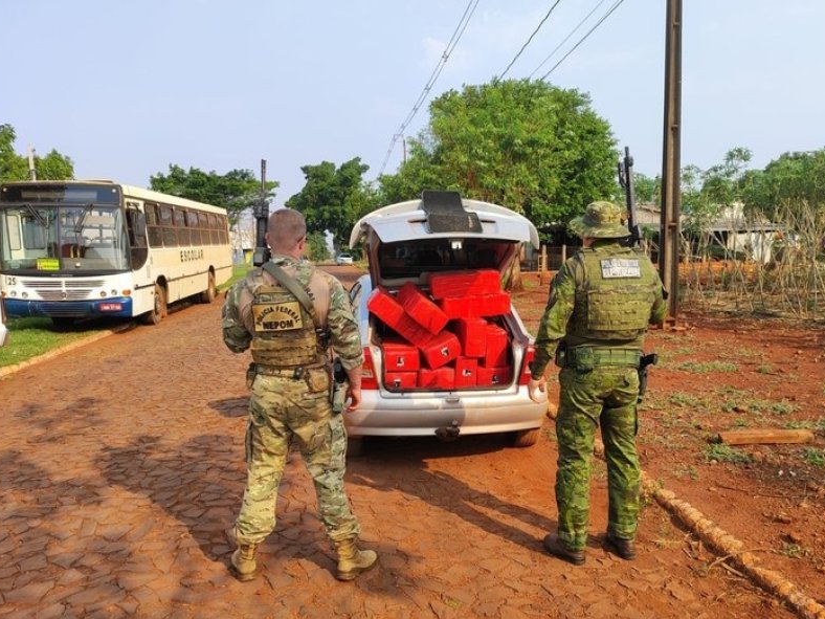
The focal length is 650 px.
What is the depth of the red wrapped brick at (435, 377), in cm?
493.0
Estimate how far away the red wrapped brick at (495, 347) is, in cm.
511.3
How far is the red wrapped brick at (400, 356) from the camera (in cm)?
494.1
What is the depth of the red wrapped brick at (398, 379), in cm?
491.8
